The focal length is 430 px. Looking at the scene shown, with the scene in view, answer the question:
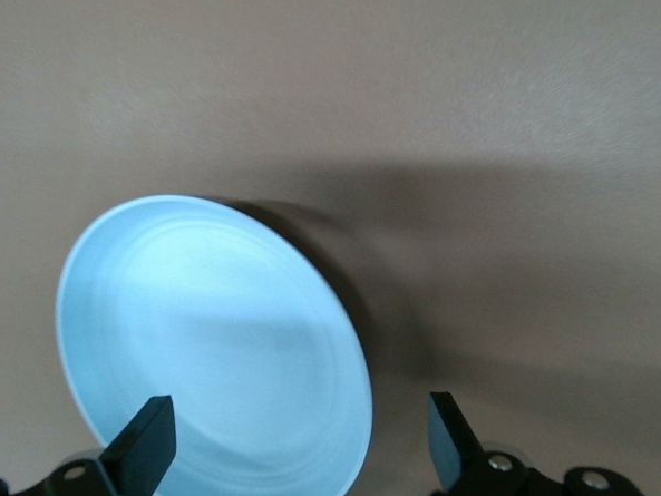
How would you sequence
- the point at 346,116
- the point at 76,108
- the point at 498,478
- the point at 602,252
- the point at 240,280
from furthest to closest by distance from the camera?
the point at 76,108, the point at 240,280, the point at 346,116, the point at 602,252, the point at 498,478

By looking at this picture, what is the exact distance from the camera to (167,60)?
236 mm

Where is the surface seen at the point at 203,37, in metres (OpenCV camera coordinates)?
(-0.067, -0.111, 0.226)

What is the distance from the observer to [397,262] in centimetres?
21.4

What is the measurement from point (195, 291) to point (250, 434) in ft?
0.306

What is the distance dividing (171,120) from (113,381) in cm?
17.3

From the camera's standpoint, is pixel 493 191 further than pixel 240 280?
No

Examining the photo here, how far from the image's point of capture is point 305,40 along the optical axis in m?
0.208

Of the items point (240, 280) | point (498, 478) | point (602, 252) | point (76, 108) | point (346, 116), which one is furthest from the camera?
point (76, 108)

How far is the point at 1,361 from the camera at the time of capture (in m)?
0.339

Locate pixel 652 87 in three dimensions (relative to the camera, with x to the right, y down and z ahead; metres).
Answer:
(0.125, -0.062, 0.165)

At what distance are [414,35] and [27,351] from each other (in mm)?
348

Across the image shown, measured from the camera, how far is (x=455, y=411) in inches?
5.21

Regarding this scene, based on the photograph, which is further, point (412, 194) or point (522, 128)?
point (412, 194)

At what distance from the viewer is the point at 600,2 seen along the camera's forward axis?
0.166 meters

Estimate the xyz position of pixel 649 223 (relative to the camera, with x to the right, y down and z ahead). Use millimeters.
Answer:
(130, -10, 175)

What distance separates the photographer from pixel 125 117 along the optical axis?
253 mm

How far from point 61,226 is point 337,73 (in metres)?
0.215

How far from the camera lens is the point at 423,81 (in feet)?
0.635

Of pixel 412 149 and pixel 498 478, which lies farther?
pixel 412 149

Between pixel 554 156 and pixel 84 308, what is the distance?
10.82 inches

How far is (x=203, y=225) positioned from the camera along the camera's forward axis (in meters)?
0.239

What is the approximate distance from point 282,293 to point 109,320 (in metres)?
0.124
